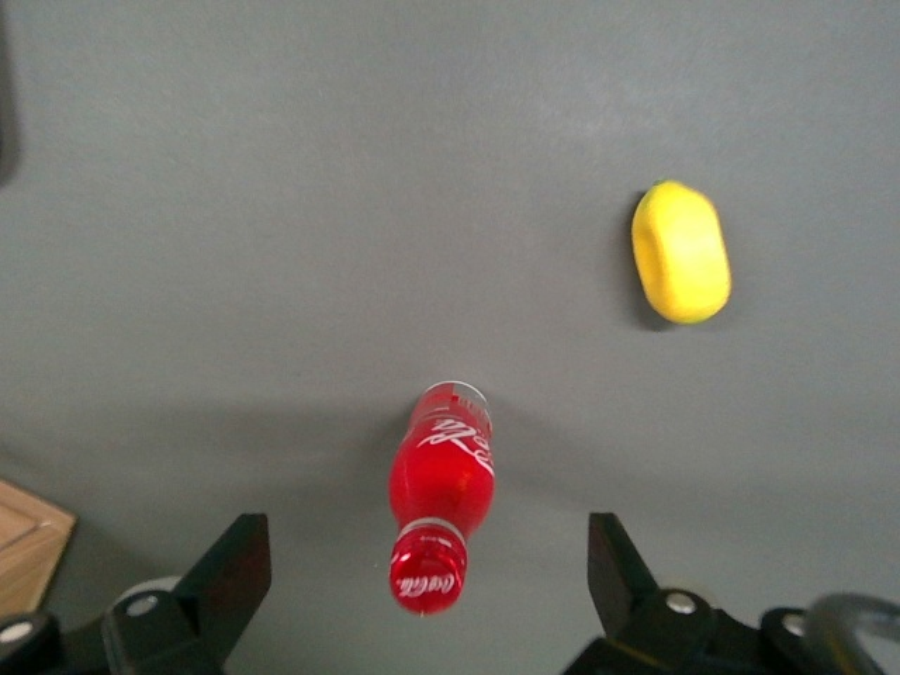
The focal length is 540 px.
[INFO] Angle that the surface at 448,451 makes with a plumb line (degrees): 14
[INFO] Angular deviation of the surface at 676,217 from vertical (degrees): 66
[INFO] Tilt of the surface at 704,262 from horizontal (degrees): 4
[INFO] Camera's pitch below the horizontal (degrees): 81
